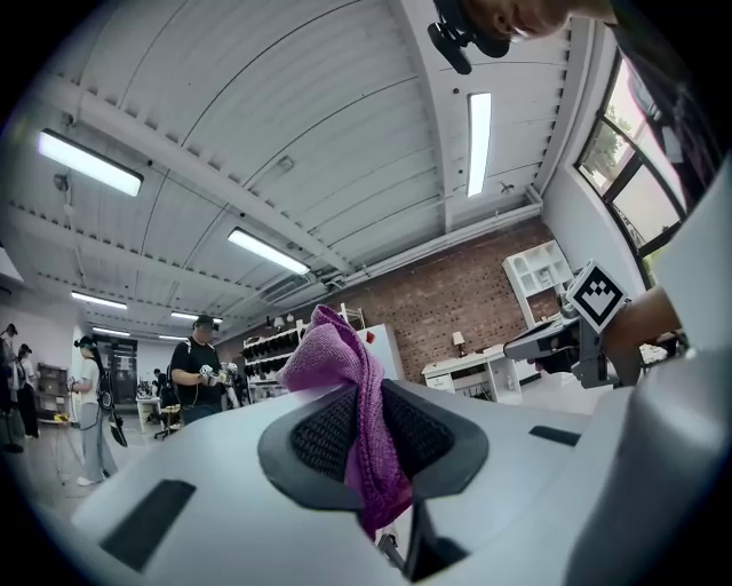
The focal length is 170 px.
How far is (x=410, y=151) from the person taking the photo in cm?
143.4

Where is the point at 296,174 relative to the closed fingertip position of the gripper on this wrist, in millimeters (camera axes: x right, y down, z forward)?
(-689, -1239, 1313)

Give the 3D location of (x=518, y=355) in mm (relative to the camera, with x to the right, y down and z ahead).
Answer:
(234, 92, 206)

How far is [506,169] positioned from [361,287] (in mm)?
3060

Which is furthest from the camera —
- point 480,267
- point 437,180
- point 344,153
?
point 480,267

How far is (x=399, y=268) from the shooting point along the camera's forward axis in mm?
3089

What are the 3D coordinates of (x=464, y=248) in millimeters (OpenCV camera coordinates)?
(1709, -808, 2709)

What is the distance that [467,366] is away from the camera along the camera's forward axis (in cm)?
190.3

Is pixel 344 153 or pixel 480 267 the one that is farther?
pixel 480 267

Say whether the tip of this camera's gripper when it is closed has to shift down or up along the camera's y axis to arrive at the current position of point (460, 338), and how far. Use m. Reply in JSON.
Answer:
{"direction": "down", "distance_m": 0.586}

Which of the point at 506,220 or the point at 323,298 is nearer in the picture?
the point at 506,220

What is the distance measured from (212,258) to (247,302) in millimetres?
1787

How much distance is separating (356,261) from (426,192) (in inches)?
68.80

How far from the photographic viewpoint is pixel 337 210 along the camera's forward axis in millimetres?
2004

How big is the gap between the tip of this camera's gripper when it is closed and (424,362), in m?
2.852

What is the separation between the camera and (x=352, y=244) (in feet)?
8.992

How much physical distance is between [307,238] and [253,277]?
1.469m

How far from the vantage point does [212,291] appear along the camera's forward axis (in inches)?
108.64

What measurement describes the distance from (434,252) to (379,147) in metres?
1.958

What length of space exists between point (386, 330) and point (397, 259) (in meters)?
1.151

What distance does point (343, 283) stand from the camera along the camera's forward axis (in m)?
3.197

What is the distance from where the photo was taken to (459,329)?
2.501 metres

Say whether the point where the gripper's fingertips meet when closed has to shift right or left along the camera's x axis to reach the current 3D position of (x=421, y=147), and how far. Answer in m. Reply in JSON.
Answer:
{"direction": "right", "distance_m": 0.553}

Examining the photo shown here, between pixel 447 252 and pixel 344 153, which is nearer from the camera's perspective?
pixel 344 153

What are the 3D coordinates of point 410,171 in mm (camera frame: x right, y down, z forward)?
(490, -1398, 1665)

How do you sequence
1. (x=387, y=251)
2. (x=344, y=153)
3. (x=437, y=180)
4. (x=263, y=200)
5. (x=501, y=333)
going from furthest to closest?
(x=387, y=251), (x=501, y=333), (x=437, y=180), (x=263, y=200), (x=344, y=153)

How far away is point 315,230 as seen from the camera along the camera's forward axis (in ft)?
7.340
